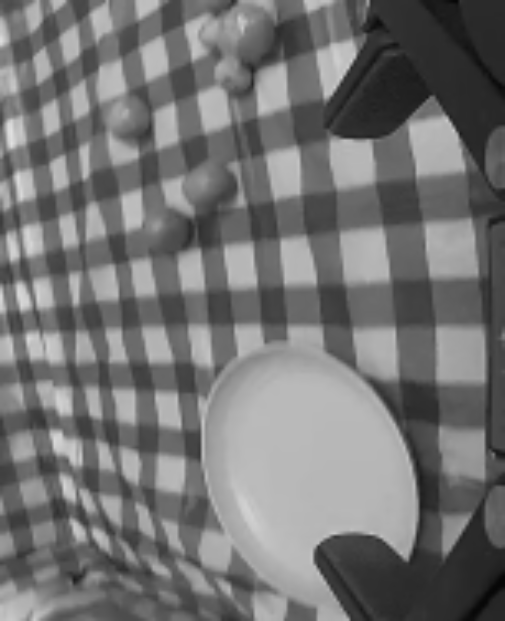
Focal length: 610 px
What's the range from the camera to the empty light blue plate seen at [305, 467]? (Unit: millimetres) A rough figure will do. 429
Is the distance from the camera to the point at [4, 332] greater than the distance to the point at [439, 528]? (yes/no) yes
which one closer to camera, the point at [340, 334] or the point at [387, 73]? point at [387, 73]
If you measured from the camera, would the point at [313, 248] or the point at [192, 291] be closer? point at [313, 248]
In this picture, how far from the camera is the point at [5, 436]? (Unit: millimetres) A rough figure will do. 687
